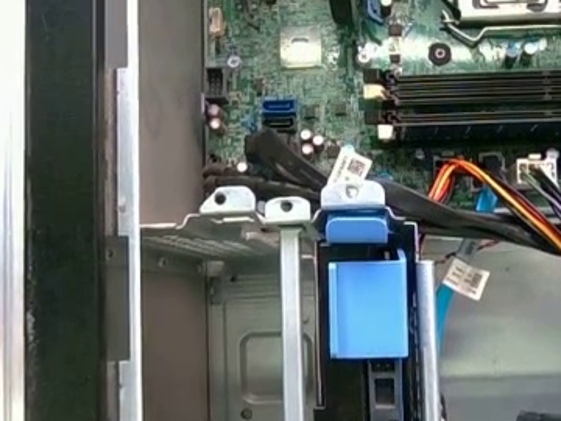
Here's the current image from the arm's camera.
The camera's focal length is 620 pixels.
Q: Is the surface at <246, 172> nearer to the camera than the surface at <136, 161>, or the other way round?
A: the surface at <136, 161>
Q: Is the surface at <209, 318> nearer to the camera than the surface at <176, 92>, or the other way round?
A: the surface at <176, 92>
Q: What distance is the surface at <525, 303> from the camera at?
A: 30 cm
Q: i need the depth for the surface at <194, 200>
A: 29 cm
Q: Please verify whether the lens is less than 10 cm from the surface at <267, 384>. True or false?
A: false
